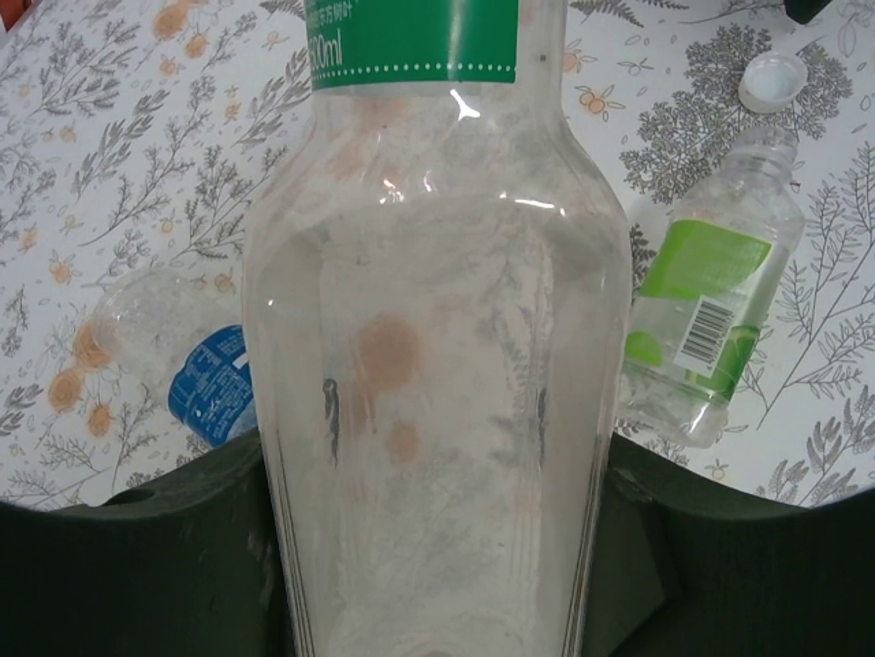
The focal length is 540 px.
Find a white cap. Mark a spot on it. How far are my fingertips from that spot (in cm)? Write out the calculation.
Where the fingertips would meet: at (436, 397), depth: about 14.9 cm
White cap: at (773, 82), depth: about 30.0 cm
Forward = object depth - fingertip depth = 30.0 - 14.9 = 15.1 cm
Right of the fingertips: about 19.2 cm
Down from the fingertips: about -15.8 cm
Straight-line distance = sqrt(forward^2 + right^2 + down^2) = sqrt(15.1^2 + 19.2^2 + (-15.8)^2) = 29.1 cm
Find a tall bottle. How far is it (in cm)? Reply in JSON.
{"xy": [438, 344], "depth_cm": 7.3}
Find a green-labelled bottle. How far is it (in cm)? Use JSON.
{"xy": [704, 315], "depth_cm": 23.8}
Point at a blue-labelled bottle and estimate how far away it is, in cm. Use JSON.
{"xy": [207, 385], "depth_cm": 28.5}
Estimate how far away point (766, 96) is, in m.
0.300
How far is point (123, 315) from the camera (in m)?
0.376
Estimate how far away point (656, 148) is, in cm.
31.4
